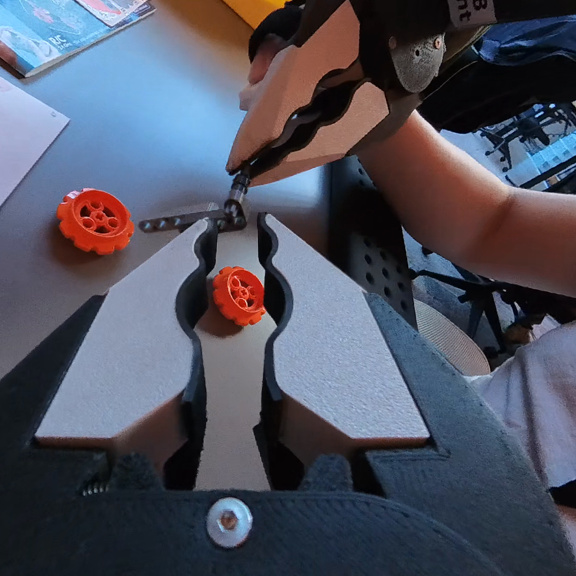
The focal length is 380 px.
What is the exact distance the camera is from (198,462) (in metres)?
0.190

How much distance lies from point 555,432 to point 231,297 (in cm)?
28.7

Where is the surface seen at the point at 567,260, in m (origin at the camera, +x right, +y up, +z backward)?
(0.262, 0.031, -0.408)

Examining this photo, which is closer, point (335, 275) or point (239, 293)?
point (335, 275)

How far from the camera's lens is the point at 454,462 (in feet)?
0.220

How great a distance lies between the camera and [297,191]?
1.180 feet

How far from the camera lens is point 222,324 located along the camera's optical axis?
0.235 m

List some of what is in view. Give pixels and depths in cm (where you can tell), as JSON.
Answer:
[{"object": "grey desk", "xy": [129, 103], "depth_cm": 25.7}, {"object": "small orange toothed plastic wheel", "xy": [238, 296], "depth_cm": 23.9}, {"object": "dark grey perforated plastic beam", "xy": [178, 220]}]

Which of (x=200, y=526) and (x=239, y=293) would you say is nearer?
(x=200, y=526)

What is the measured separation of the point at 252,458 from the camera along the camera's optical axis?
0.696 feet

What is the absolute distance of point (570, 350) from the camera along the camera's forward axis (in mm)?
390

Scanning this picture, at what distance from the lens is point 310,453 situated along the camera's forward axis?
74 millimetres

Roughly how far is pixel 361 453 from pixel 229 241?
21.8 cm

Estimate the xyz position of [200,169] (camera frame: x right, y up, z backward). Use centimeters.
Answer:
(-6.9, 9.1, -27.8)

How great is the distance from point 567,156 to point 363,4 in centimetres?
572.4

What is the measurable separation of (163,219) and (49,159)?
8.6cm

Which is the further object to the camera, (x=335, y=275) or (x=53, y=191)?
(x=53, y=191)

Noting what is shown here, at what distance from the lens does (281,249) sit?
112mm
